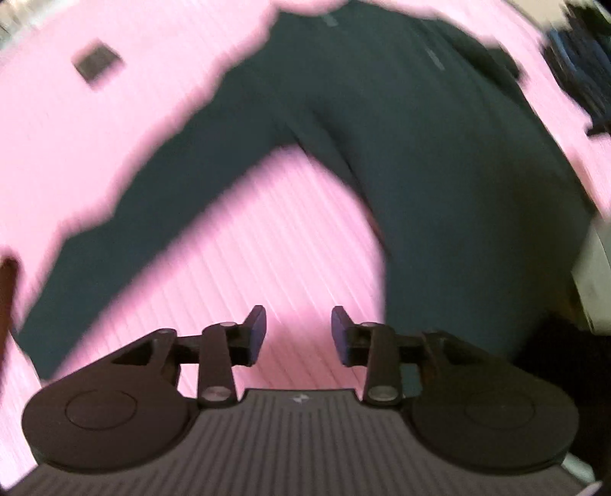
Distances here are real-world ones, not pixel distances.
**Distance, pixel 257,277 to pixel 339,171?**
5.0 inches

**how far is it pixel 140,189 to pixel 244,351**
9.7 inches

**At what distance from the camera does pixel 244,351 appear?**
3.9 inches

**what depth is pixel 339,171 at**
10.8 inches

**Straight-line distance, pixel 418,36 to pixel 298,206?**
15.5 inches

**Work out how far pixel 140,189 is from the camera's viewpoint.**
10.5 inches

